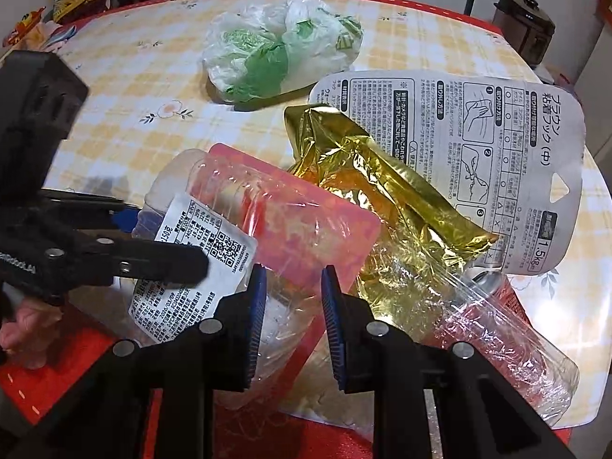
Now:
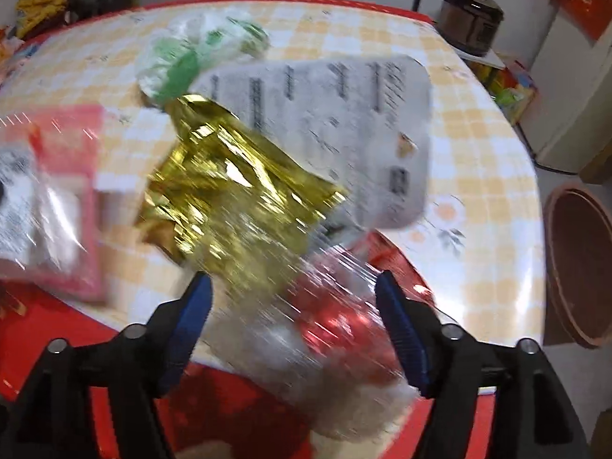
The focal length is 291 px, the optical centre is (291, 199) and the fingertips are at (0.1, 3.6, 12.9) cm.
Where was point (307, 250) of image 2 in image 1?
[458, 298]
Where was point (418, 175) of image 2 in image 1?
[566, 220]
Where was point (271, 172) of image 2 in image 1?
[409, 206]
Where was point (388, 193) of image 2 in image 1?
[534, 237]
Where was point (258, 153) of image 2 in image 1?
[398, 184]
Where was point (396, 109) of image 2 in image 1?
[550, 144]
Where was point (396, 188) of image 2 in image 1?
[544, 232]
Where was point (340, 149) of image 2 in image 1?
[490, 183]
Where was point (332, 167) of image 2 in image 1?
[480, 203]
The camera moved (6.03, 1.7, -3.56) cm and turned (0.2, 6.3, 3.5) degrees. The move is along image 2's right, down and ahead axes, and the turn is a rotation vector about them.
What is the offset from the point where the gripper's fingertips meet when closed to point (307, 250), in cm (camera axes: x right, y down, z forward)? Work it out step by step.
Match in image 1: (458, 298)
Lens distortion: too large to triangulate
Depth ≈ 16.1 cm
Right of the camera = (x − centre x) × depth / focal length = (307 − 291) × 16.1 / 291 = 0.9 cm
Down from the camera = (y − centre y) × depth / focal length = (250 − 199) × 16.1 / 291 = 2.8 cm
Offset = (right, down, depth) − fingertips = (0.9, 2.8, 16.1) − (0.1, 3.6, 12.9) = (0.8, -0.8, 3.2) cm
Would the fingertips close on that exact spot? no
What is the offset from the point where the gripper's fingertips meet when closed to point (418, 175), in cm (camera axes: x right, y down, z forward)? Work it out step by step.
Match in image 1: (566, 220)
Lens distortion: too large to triangulate
Depth ≈ 15.3 cm
Right of the camera ≈ 7.2 cm
Down from the camera ≈ -1.3 cm
Offset = (right, down, depth) − fingertips = (7.2, -1.3, 15.3) − (0.1, 3.6, 12.9) = (7.1, -4.9, 2.4) cm
Would the fingertips close on that exact spot? no
